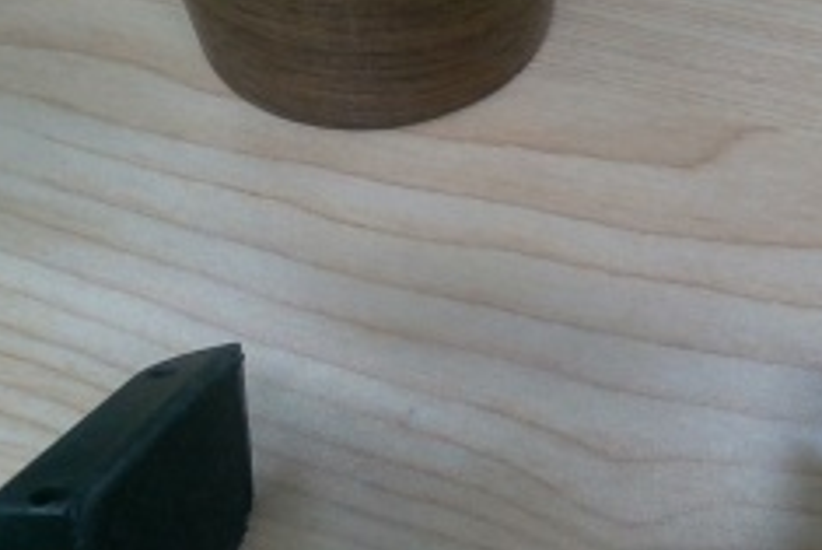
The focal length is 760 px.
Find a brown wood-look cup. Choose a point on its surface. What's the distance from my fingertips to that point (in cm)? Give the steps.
Where the fingertips would meet: at (538, 401), depth ≈ 11.2 cm
Brown wood-look cup: at (362, 19), depth ≈ 11.3 cm
Forward = object depth - fingertip depth = 11.3 - 11.2 = 0.1 cm
Right of the fingertips ≈ -2.6 cm
Down from the fingertips ≈ -5.7 cm
Total distance = √(forward² + right² + down²) = √(0.1² + (-2.6)² + (-5.7)²) = 6.3 cm
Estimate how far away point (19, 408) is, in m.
0.110
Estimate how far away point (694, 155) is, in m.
0.130
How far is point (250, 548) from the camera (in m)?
0.100
